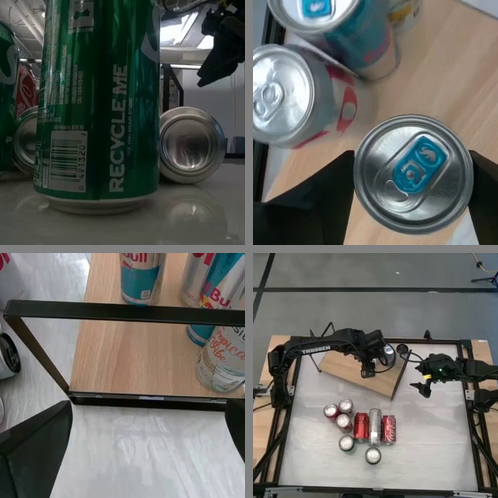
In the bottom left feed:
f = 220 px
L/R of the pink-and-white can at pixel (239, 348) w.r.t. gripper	Right
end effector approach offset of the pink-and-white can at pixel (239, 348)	6.1cm
